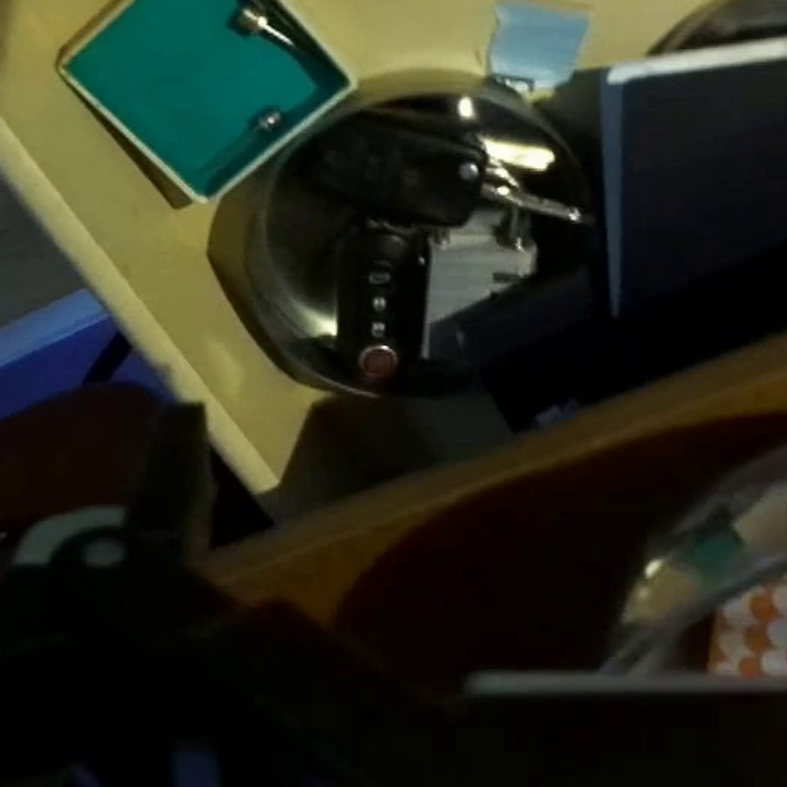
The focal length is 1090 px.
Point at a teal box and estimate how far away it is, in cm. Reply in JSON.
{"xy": [179, 75], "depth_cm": 37.7}
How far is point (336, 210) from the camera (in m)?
0.405
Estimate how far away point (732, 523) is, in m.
0.262
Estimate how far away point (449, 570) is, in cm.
33.0
